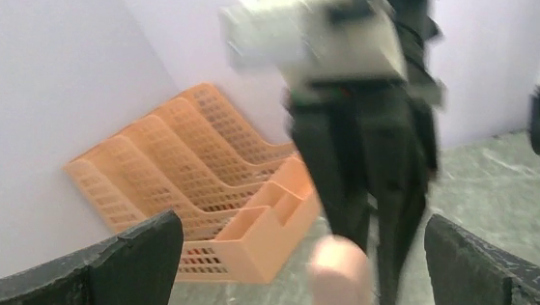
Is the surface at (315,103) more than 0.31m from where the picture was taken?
no
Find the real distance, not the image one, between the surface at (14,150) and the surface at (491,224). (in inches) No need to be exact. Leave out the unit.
29
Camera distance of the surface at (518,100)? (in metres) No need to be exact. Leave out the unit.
0.68
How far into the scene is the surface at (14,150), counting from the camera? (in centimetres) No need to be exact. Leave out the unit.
72
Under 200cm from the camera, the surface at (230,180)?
yes
